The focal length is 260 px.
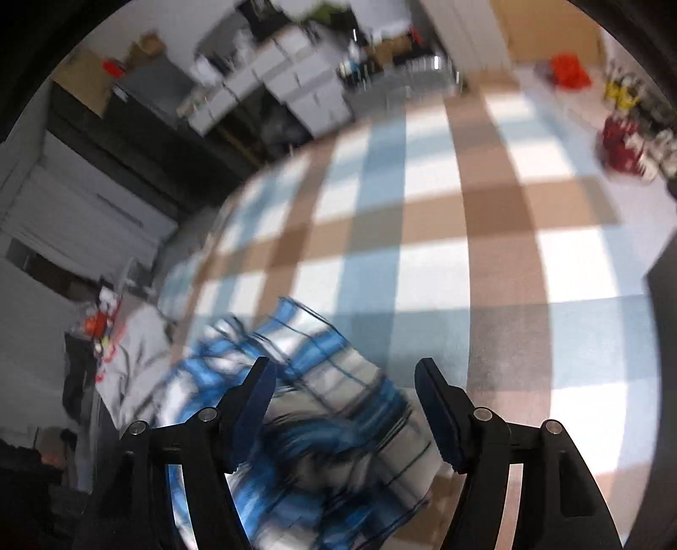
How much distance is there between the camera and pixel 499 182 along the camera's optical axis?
200 mm

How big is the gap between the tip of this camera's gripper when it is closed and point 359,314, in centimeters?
10.1

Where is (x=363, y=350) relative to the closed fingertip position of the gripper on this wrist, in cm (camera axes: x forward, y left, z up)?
(8.1, -1.5, -1.0)

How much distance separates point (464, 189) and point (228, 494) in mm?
270

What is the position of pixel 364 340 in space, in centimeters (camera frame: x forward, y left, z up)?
(21.3, -1.7, -3.9)

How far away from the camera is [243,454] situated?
68 millimetres

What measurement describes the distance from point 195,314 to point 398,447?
1.394ft

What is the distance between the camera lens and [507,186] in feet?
0.637

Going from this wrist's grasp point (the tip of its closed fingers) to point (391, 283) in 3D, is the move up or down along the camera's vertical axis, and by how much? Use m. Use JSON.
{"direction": "up", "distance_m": 0.044}

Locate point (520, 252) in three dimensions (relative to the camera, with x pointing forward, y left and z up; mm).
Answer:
(168, -136, 31)

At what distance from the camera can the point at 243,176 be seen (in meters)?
1.504

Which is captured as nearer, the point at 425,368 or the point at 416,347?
the point at 425,368

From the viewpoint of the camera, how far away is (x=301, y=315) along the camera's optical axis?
0.850 feet

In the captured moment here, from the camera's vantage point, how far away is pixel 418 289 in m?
0.206

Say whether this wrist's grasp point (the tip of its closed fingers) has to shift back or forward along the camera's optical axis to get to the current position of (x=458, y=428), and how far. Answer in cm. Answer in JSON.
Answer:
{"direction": "back", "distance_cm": 6.2}

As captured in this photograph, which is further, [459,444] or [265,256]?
[265,256]

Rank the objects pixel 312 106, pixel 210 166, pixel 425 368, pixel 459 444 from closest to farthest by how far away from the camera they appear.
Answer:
pixel 459 444
pixel 425 368
pixel 312 106
pixel 210 166

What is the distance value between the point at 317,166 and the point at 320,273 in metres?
0.217

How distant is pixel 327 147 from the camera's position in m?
0.403

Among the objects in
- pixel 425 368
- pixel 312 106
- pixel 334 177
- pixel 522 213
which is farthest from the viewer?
pixel 312 106

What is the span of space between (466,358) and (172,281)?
0.999 m

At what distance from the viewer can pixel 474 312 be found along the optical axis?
0.174 meters

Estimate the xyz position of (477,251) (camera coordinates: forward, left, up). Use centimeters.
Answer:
(19.0, -10.7, 3.3)

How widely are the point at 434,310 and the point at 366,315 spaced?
6.0 cm

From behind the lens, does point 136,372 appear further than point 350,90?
No

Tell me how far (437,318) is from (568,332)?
0.101 metres

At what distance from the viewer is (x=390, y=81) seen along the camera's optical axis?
2.309 ft
